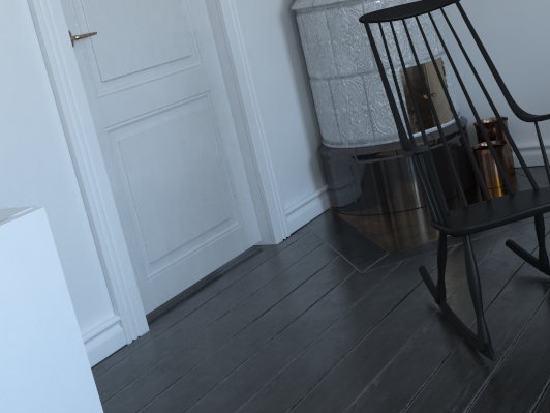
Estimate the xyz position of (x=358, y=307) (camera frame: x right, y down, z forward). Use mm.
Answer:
(299, 361, 3255)

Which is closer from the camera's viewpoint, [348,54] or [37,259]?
[37,259]

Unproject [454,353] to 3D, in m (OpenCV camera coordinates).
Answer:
(0.54, 0.44, 2.72)

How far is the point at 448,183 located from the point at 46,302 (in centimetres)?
239

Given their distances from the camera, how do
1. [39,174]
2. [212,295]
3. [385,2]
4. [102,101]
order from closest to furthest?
1. [39,174]
2. [102,101]
3. [212,295]
4. [385,2]

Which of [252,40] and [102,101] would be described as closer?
[102,101]

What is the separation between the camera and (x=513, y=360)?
2.58 meters

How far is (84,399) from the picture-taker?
2.54 m

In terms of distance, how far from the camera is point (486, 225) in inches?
101

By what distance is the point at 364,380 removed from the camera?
2.69 metres

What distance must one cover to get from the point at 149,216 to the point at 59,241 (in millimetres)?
525

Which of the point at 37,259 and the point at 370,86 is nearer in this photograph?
the point at 37,259

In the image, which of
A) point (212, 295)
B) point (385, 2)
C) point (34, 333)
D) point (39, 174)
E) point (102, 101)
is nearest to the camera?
point (34, 333)

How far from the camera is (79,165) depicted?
10.8 ft

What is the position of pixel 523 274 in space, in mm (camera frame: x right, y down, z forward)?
(882, 242, 3187)

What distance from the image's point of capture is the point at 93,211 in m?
3.33

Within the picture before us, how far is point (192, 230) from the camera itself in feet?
12.8

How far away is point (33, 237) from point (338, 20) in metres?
2.18

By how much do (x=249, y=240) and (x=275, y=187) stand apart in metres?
0.28

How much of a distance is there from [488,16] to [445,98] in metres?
0.52

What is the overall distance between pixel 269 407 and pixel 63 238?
1037 mm

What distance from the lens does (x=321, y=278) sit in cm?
365

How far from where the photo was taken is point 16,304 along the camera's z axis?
2368 millimetres
